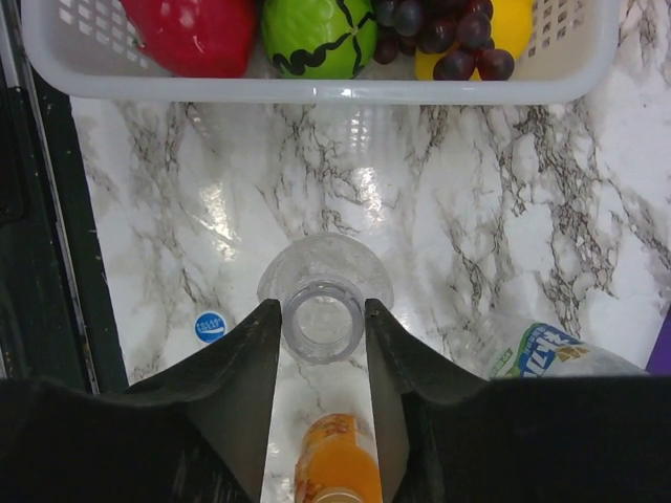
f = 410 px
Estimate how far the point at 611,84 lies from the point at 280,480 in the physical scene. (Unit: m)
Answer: 0.436 m
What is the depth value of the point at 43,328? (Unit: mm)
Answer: 349 mm
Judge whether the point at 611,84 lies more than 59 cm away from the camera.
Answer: no
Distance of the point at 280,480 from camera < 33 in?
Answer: yes
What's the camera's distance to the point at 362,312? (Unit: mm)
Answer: 146 mm
